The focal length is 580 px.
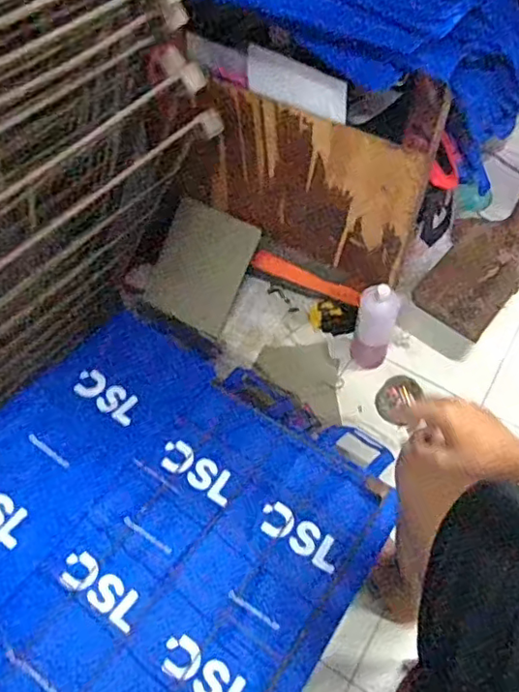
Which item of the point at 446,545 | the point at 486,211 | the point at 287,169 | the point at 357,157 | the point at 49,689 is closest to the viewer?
the point at 446,545

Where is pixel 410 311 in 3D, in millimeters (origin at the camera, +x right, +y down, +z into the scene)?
(359, -85, 1347)

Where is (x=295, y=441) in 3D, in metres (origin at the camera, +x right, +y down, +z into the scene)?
(0.068, 0.168, 1.044)

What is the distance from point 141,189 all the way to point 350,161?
0.456 m

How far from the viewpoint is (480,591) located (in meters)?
0.556

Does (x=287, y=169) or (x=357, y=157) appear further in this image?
(x=287, y=169)

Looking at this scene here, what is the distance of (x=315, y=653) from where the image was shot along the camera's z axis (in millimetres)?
889

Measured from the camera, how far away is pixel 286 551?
0.949 metres

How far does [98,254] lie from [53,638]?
2.228 feet

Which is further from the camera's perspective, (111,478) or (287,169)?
(287,169)

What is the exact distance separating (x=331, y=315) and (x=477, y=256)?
392 millimetres

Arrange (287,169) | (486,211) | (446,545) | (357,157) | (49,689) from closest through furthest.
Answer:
(446,545)
(49,689)
(357,157)
(287,169)
(486,211)

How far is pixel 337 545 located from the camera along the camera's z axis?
95.0 cm

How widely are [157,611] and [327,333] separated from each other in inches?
27.24

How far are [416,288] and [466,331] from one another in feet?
0.527

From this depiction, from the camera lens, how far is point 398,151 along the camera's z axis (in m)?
0.935

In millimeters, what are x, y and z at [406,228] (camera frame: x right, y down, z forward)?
(276, -221, 1057)

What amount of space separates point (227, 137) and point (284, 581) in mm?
816

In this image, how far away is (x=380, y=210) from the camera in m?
1.064

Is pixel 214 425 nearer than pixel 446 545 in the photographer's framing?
No

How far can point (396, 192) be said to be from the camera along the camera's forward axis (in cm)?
100.7

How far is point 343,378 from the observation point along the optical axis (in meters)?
1.287

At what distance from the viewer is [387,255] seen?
44.50 inches
